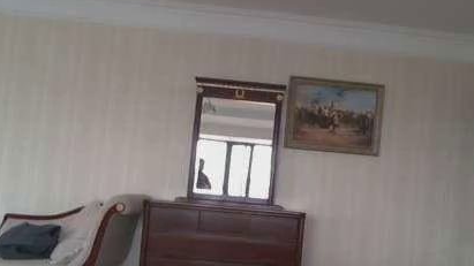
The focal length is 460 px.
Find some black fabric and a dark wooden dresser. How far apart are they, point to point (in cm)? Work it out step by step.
Black fabric: at (25, 242), depth ≈ 307.2 cm
Dark wooden dresser: at (235, 242), depth ≈ 326.4 cm
Difference across the image ≈ 141.0 cm
Depth difference = 326.4 − 307.2 = 19.2 cm
Distance = √(difference across the image² + depth difference²) = √(141.0² + 19.2²) = 142.3 cm
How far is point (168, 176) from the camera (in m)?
3.723
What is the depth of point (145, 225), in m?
3.228
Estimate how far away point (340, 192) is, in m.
3.815
